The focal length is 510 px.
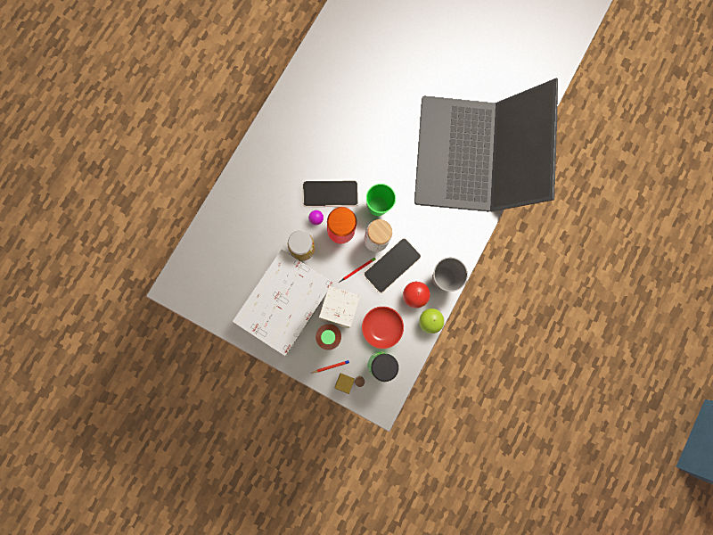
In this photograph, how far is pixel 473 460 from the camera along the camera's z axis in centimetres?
222.7

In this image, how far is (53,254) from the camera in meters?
2.259

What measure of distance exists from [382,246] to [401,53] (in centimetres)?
57.3

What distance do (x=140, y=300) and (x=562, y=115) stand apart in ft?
6.992

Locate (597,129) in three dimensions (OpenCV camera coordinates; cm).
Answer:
(115.3, -65.8, 245.3)

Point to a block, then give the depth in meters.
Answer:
(344, 383), 1.276 meters

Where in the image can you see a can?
[341,225]

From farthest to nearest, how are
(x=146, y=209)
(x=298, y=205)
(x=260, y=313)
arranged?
1. (x=146, y=209)
2. (x=298, y=205)
3. (x=260, y=313)

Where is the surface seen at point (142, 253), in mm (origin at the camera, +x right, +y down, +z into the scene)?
(-951, -61, 2277)

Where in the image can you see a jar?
(378,235)

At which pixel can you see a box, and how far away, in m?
(282, 302), 1.276 m

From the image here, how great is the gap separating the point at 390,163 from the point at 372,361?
1.774ft

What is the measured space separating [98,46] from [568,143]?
225.2 cm

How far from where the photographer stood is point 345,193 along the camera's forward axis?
137.1 centimetres

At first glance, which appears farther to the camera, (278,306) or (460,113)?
(460,113)

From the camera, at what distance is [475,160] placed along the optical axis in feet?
4.578

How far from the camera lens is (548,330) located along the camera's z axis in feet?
7.600

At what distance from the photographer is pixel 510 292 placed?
233.1cm

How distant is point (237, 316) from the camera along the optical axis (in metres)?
1.266

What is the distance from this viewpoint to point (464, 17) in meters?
1.462
